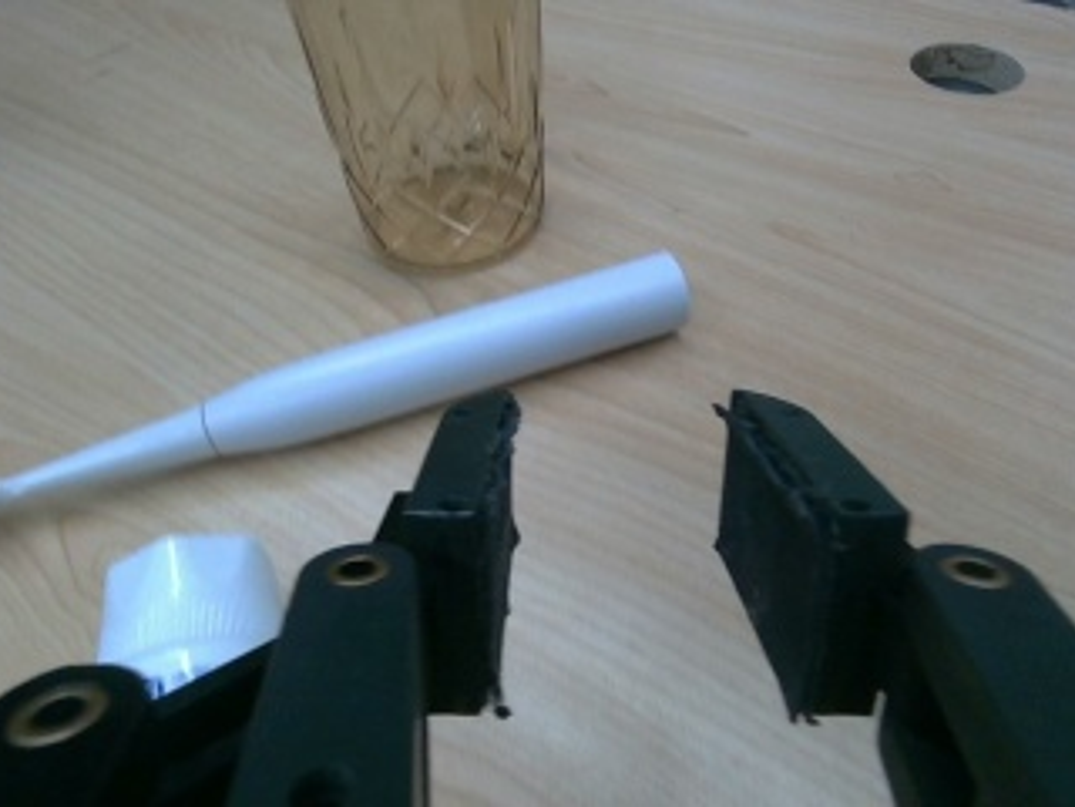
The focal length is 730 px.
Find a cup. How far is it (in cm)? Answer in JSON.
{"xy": [424, 65], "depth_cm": 21.1}
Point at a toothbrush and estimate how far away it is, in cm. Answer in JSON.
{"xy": [411, 368], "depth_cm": 21.6}
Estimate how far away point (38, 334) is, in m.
0.258
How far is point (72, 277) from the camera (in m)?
0.278
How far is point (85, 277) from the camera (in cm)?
27.7
